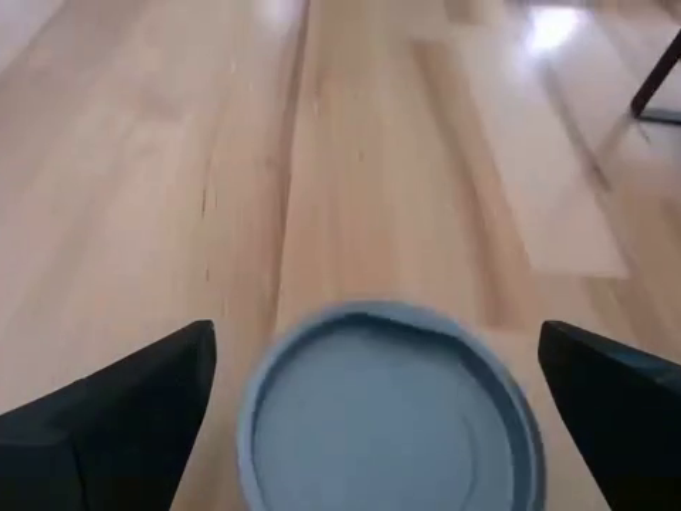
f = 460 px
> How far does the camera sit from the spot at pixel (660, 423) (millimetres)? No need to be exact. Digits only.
72
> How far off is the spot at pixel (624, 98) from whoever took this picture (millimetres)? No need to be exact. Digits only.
260
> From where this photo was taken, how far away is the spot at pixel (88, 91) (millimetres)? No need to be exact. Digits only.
204
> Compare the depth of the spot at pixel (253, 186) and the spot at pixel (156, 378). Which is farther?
spot at pixel (253, 186)
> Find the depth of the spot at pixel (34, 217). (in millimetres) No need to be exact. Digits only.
158
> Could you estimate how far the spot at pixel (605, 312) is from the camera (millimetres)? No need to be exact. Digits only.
164
